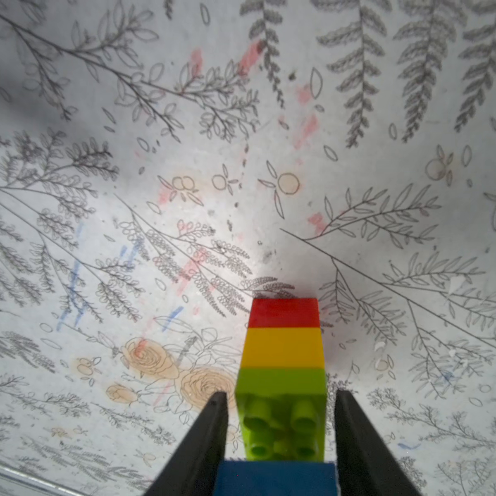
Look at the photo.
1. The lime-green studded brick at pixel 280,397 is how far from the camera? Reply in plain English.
Measured from the camera, the lime-green studded brick at pixel 280,397 is 9.3 cm away.
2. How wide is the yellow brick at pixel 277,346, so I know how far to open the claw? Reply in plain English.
The true width of the yellow brick at pixel 277,346 is 1.7 cm.
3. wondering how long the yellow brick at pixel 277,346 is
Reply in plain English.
The overall length of the yellow brick at pixel 277,346 works out to 3.1 cm.
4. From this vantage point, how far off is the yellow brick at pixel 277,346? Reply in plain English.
The depth at the yellow brick at pixel 277,346 is 11.0 cm.
